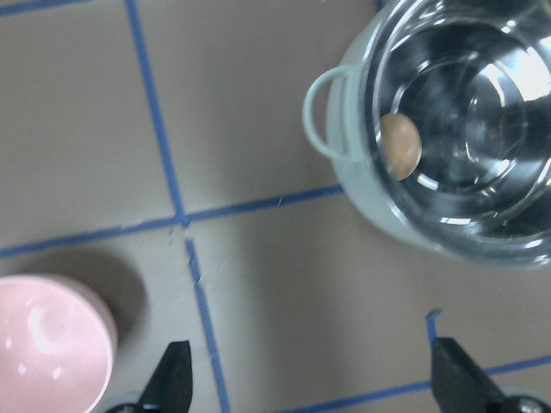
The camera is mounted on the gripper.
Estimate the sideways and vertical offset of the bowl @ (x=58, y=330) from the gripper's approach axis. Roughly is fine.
Go 0.24 m to the left and 0.10 m down.
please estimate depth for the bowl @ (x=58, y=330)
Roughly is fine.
0.42 m, roughly.
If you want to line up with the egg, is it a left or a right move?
Pretty sure it's right.
